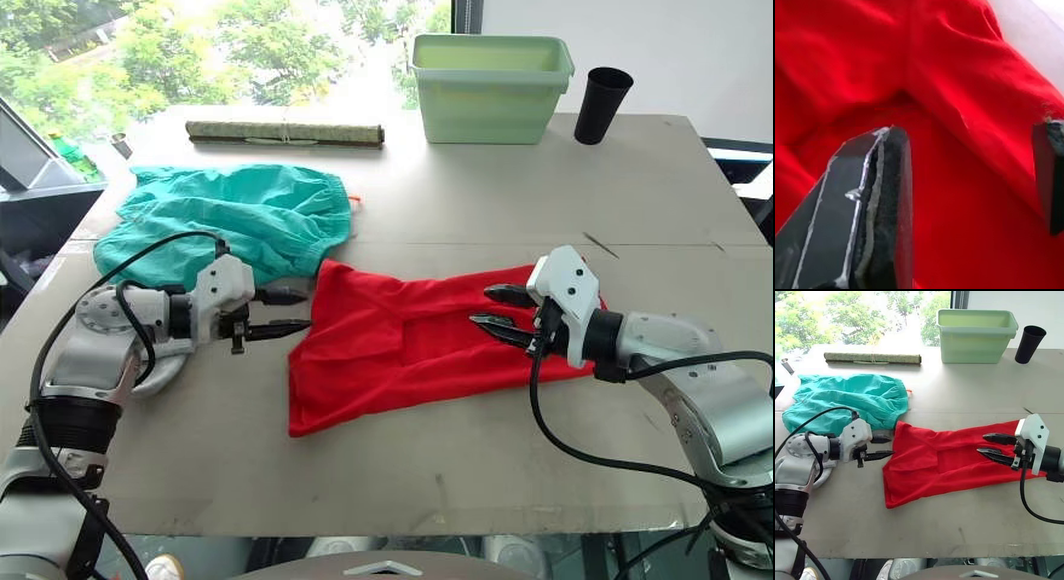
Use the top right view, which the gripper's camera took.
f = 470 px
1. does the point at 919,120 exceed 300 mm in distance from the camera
No
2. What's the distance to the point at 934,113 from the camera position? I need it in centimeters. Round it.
22
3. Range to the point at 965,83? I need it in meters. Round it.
0.22
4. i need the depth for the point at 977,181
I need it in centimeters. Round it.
20
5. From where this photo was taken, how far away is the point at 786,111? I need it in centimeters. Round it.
22
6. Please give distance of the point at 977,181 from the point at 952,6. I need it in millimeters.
89
